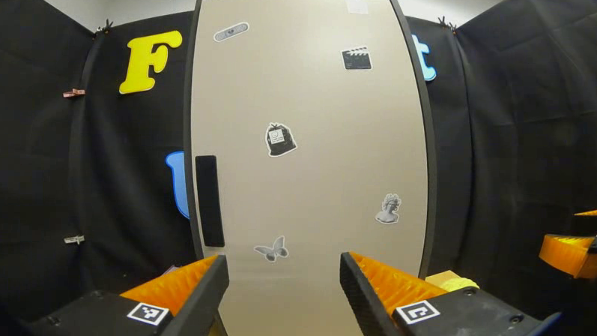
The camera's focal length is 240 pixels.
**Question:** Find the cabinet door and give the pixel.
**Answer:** (306, 170)

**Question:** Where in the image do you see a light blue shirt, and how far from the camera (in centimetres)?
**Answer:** not found

